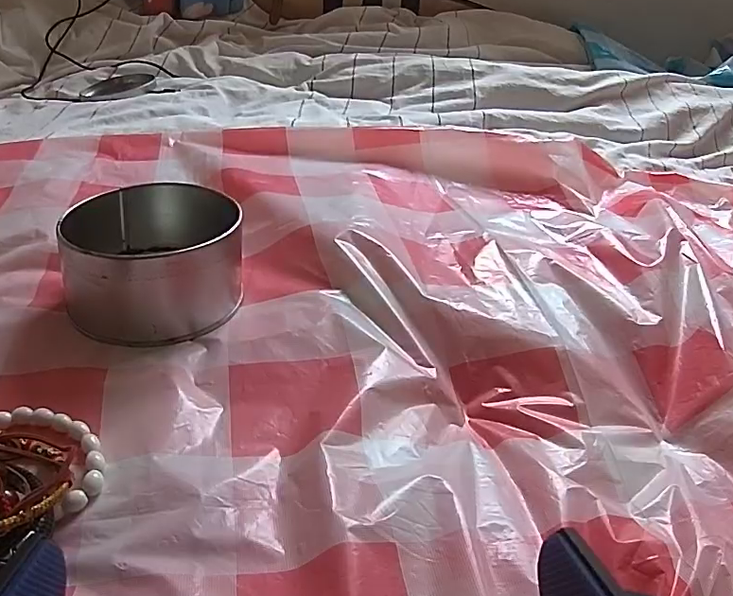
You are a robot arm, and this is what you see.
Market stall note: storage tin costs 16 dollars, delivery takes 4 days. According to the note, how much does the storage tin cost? 16 dollars
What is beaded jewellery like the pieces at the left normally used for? It is normally worn on the body as decoration.
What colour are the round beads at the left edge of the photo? The round beads are white.
what is distance of the point at (74, 545) to the camera ~5.0 in
need distance the point at (156, 7) to the rumpled white duvet located at (393, 83) ~14.1 in
I need to know which is nearer the camera, the rumpled white duvet located at (393, 83) or the point at (476, 541). The point at (476, 541)
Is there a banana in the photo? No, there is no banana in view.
